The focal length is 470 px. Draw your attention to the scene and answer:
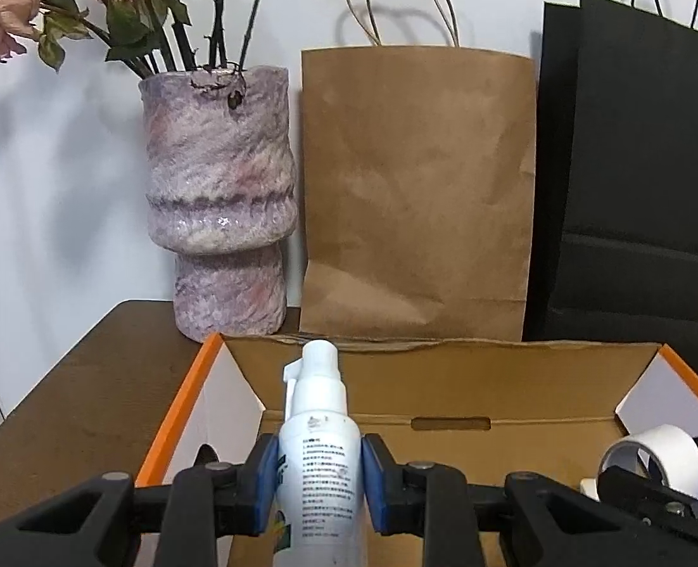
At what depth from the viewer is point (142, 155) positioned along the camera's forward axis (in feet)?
1.517

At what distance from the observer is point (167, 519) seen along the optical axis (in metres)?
0.071

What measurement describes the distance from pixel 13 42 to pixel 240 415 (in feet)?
1.034

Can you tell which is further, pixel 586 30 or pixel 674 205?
pixel 674 205

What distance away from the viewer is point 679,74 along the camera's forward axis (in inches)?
11.34

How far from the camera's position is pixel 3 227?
0.507 m

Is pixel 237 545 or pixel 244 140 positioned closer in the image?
pixel 237 545

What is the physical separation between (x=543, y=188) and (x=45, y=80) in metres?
0.541

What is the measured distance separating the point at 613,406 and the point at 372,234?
0.811 ft

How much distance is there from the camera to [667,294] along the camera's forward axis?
350 mm

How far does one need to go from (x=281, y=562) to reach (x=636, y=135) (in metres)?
0.374

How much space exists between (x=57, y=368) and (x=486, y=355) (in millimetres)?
363

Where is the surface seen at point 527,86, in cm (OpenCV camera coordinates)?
(15.2, -17.0, 35.9)

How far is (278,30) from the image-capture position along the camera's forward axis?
40.4 centimetres

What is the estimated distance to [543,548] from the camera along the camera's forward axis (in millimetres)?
63

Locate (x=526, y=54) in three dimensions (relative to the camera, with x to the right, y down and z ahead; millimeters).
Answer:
(170, -221, 392)

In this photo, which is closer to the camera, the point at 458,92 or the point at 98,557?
the point at 98,557

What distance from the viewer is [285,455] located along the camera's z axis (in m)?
0.133

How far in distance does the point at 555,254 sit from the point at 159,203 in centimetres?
31.9

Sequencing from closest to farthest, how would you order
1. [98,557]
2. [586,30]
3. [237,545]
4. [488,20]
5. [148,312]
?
[98,557], [237,545], [586,30], [488,20], [148,312]

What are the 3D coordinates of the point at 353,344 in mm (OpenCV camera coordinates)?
(3, 39, 299)

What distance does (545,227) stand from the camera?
1.238 ft

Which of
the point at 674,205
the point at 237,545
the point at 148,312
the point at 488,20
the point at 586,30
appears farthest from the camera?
the point at 148,312
